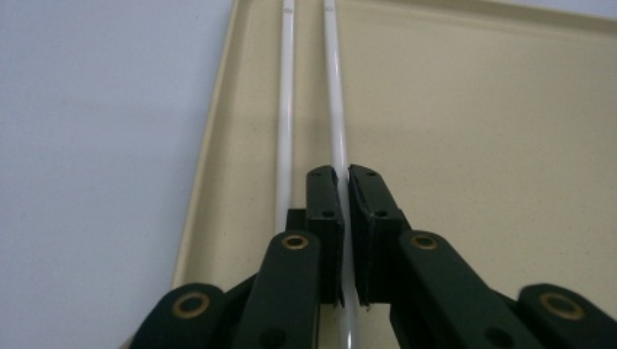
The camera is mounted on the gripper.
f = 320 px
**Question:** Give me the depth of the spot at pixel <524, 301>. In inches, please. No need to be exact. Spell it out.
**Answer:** Two inches.

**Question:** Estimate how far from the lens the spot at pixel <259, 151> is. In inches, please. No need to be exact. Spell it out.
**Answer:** Five inches.

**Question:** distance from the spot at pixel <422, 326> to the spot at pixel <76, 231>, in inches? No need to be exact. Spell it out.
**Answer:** Four inches.

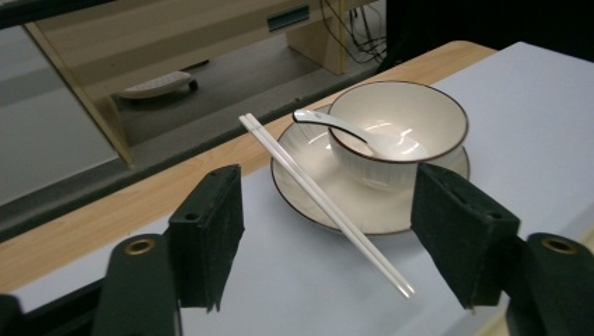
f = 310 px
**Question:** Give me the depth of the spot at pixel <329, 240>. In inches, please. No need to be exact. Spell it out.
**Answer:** Ten inches.

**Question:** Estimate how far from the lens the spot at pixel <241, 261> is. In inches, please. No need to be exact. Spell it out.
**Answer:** Ten inches.

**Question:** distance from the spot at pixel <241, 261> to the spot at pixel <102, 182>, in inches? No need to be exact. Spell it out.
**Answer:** Fifty inches.

